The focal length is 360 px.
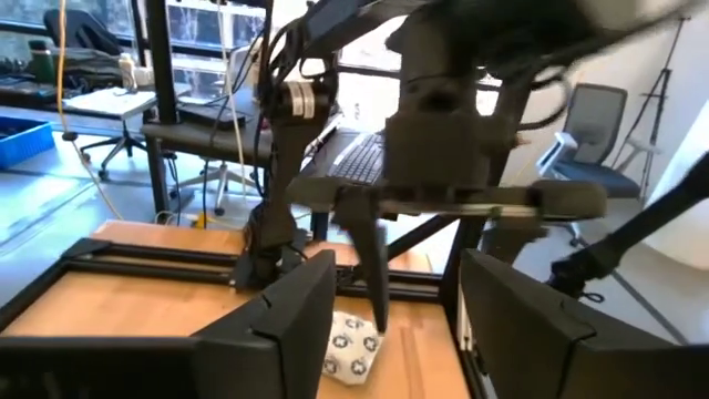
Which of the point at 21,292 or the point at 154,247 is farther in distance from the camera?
the point at 154,247

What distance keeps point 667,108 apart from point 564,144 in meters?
1.268

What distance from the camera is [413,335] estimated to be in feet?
2.089

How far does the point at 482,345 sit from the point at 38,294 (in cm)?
77.2

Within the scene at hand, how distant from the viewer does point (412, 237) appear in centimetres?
63.6

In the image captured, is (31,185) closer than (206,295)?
No

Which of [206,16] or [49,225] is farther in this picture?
[206,16]

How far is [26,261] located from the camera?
1.804m

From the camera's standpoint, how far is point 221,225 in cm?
229.8

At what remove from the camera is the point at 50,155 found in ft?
9.189

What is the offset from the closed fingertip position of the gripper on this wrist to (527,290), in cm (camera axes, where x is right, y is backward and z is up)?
(2.5, 3.5, 0.1)

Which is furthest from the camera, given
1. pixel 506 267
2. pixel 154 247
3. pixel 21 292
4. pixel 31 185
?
pixel 31 185

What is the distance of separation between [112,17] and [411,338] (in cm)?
340.6

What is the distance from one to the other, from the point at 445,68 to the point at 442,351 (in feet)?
1.771

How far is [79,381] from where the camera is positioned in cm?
3.7

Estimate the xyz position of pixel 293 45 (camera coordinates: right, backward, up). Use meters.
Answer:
(-0.068, -0.377, 0.165)

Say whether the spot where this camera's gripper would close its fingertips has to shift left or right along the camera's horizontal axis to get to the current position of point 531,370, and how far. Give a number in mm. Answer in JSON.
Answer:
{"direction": "right", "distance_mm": 23}

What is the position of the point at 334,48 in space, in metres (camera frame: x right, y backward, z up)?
(-0.023, -0.347, 0.150)

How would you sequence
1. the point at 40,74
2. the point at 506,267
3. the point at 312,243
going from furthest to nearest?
1. the point at 40,74
2. the point at 312,243
3. the point at 506,267

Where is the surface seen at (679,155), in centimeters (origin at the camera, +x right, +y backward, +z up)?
(259.6, -285.9, 38.0)

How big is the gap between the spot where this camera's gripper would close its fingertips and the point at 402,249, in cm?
54.3

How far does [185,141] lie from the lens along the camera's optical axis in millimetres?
945

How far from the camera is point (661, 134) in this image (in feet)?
10.123

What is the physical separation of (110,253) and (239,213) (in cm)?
178.0

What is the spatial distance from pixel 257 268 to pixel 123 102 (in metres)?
1.546

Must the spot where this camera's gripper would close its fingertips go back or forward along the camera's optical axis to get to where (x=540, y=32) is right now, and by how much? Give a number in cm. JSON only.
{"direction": "forward", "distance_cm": 5.8}

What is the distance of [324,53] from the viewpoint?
36.2 centimetres
